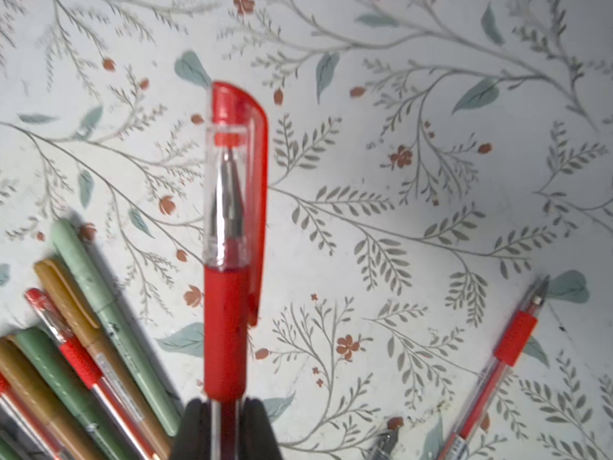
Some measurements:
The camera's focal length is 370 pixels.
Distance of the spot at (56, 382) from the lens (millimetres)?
196 mm
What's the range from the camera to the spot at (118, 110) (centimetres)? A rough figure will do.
22 cm
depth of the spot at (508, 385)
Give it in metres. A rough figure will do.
0.25 m
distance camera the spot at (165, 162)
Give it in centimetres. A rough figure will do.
22 cm
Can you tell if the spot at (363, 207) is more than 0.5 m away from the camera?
No
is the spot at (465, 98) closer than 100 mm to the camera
No
